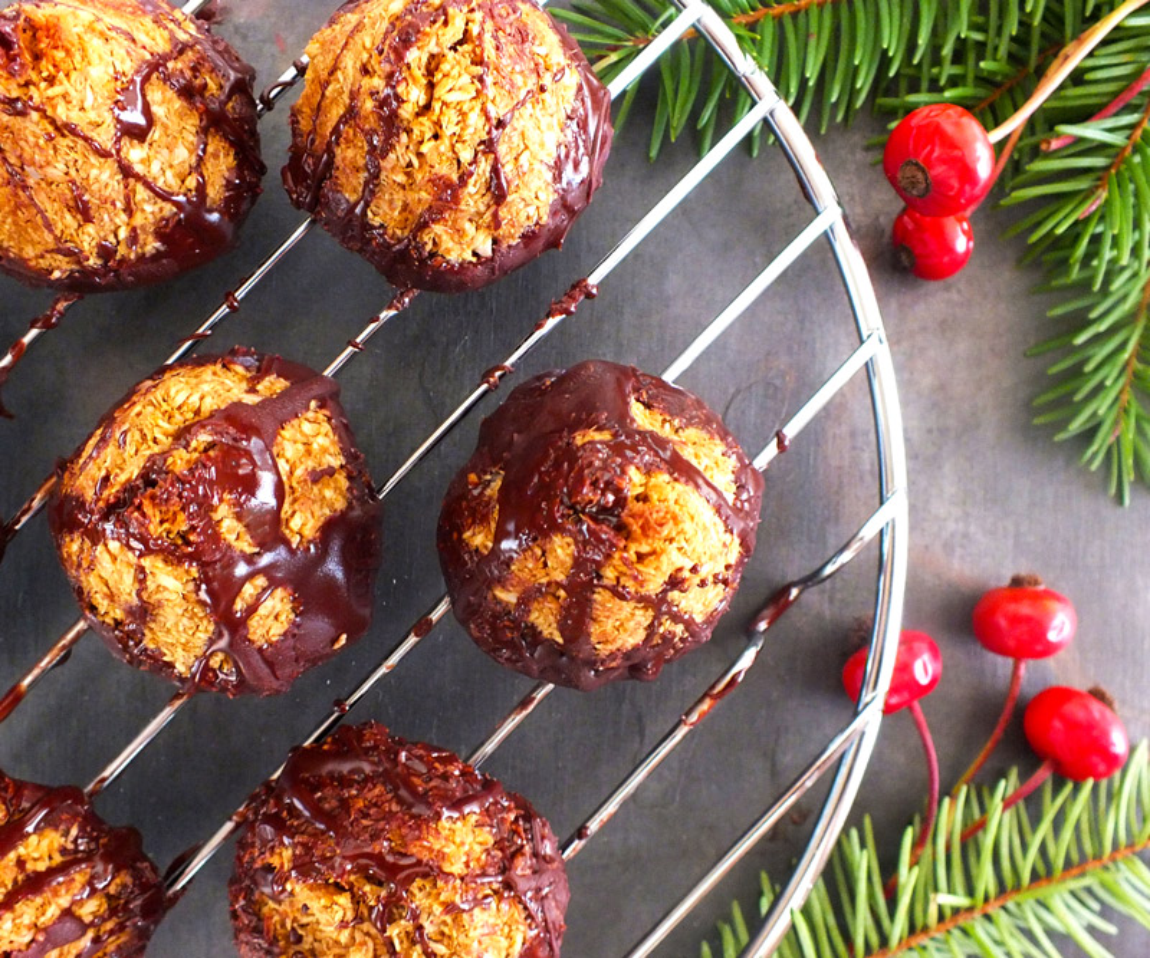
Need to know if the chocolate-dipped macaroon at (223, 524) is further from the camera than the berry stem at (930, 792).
No
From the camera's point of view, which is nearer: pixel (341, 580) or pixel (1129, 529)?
Pixel (341, 580)
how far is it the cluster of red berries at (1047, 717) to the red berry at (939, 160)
9.0 cm
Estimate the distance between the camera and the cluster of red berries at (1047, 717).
22.6 cm
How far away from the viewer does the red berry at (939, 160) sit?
20.4 cm
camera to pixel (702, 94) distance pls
22.5 cm
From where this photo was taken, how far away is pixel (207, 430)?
17.9 cm
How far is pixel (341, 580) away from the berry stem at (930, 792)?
10.2 cm
